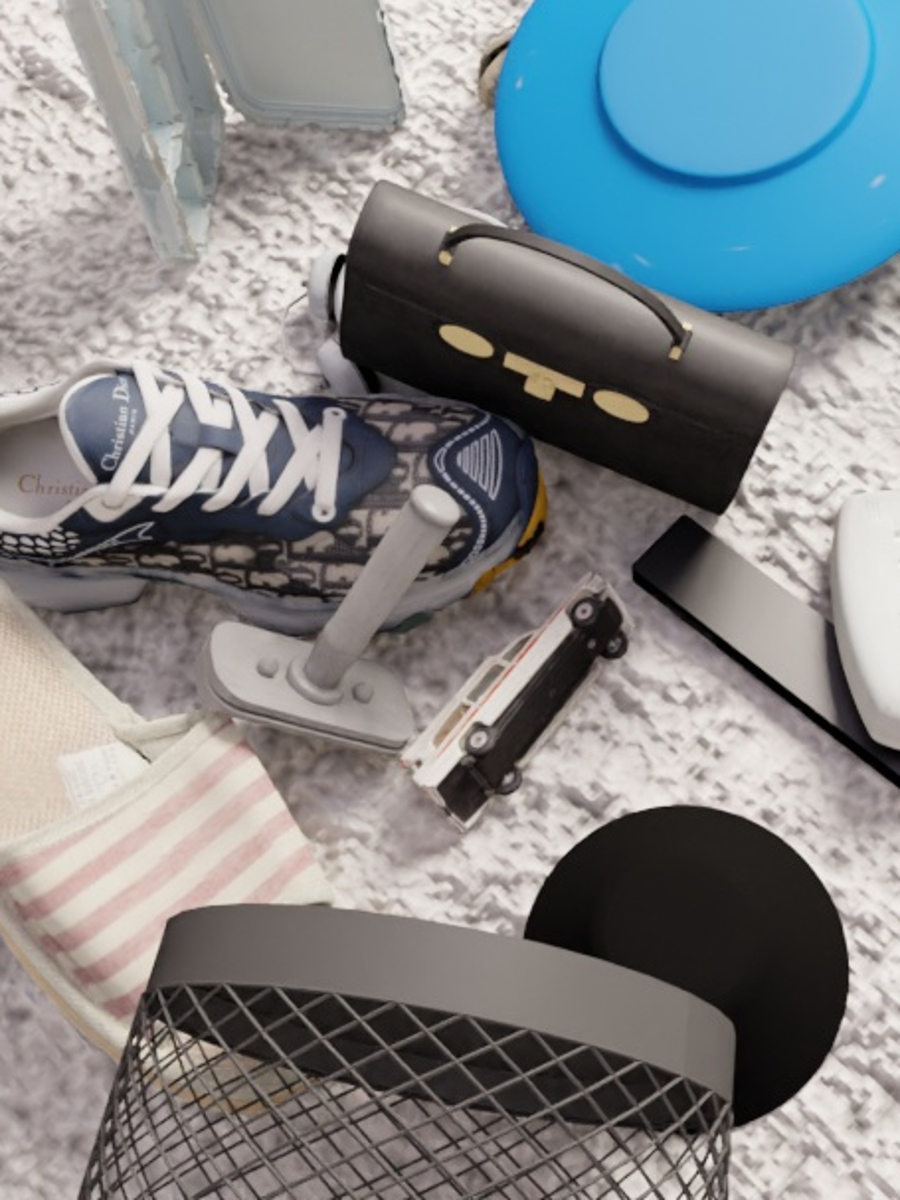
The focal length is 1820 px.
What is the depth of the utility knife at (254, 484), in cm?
79.8
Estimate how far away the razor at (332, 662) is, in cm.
69.6
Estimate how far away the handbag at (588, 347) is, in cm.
68.2
